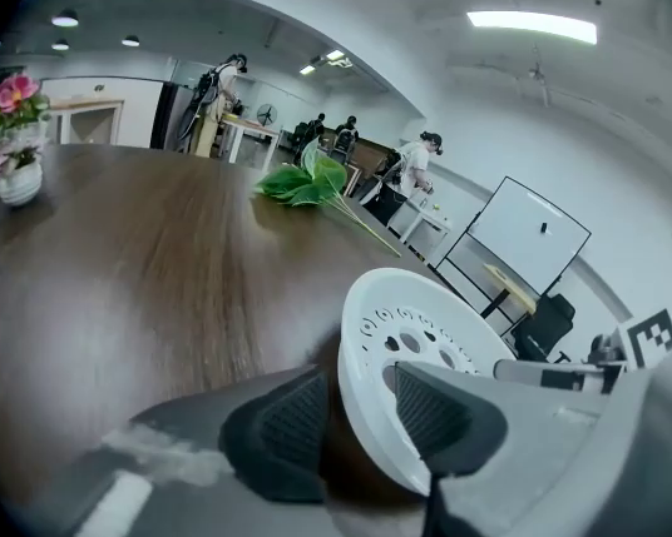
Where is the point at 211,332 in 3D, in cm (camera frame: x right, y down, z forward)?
(-8.3, 4.2, 11.3)

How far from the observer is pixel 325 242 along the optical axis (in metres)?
0.278

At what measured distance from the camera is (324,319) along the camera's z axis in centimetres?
16.4

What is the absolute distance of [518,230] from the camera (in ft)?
5.013

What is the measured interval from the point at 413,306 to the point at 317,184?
0.248m

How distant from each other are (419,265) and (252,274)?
1.076 ft

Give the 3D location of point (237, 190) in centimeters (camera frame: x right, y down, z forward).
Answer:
(-16.6, -12.8, 29.1)

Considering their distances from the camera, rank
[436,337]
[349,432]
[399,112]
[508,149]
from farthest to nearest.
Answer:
[399,112] > [508,149] > [436,337] > [349,432]

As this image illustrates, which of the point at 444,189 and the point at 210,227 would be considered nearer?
the point at 210,227

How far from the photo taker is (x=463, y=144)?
6.947ft

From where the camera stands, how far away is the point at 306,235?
0.269 m

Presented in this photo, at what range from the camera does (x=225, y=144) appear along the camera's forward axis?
298.7cm

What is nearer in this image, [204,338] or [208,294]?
[204,338]

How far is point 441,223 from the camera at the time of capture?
1.981m

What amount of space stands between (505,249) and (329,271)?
240.5cm

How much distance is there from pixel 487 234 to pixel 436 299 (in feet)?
7.820

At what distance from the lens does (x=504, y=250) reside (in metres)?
1.661

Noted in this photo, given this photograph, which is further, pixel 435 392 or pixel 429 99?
pixel 429 99

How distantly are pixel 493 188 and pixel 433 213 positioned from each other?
88.9 centimetres

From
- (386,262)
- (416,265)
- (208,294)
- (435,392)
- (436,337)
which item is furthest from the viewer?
(416,265)

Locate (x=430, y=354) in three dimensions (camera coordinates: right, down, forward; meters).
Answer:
(0.095, 0.089, 0.169)

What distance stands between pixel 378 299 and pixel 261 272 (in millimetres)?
111

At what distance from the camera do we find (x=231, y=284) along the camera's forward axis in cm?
15.0
